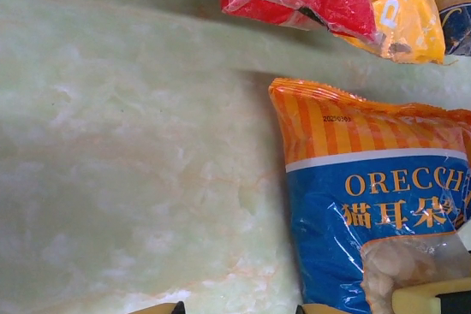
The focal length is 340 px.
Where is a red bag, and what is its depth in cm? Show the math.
Position in the image: (342, 10)
Edge pixels: (231, 14), (373, 14)
Span in pixels = 373 - 231 = 142 px
Real span: about 7.2 cm
Distance = focal length * real span / span in pixels = 340 * 7.2 / 142 = 17.2 cm
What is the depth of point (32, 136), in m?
0.166
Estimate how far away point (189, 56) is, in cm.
22.0
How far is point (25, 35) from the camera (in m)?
0.175
